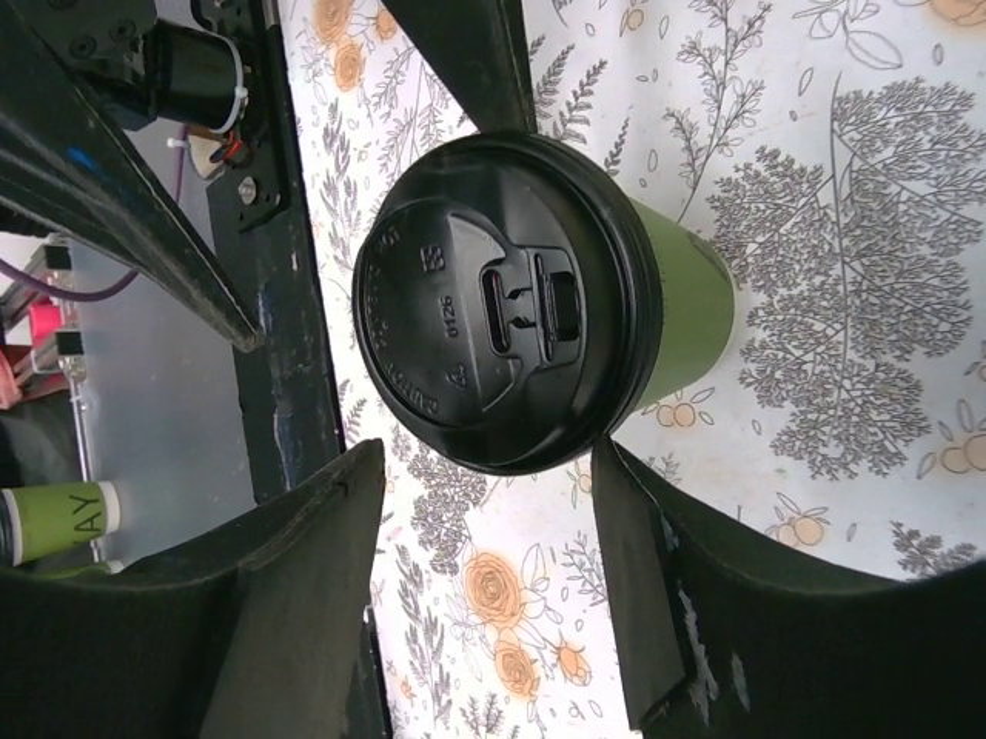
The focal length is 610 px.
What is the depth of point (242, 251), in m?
0.465
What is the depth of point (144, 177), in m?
0.107
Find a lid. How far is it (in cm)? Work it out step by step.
Pixel: (509, 300)
Edges: (434, 150), (578, 453)
Size in pixels = sqrt((578 - 434)**2 + (453 - 150)**2) = 335 px
Real size ~ 8.1 cm
Depth = focal length * real size / size in pixels = 610 * 8.1 / 335 = 14.7 cm
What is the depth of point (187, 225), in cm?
11.5
